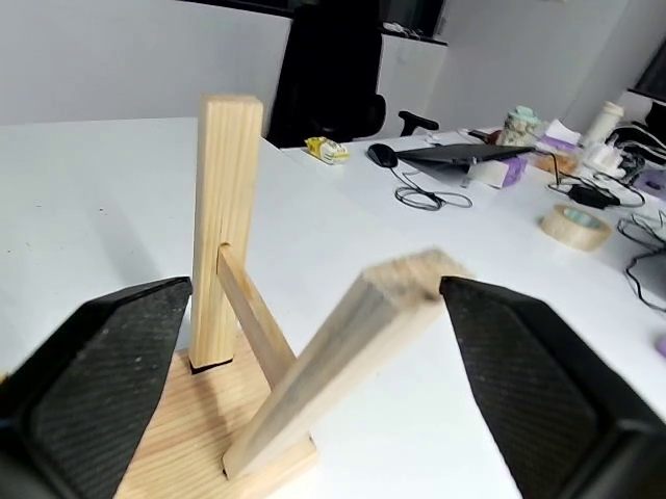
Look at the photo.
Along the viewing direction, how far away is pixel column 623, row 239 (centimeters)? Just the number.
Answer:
70.3
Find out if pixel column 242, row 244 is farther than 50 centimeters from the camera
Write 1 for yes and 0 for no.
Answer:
0
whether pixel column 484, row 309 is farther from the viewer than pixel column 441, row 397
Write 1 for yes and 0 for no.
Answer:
0
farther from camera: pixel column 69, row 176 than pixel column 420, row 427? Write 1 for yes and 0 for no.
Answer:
1
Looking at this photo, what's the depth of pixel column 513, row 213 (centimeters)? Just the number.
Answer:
70.3
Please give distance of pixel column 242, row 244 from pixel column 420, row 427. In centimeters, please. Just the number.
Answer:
23.2
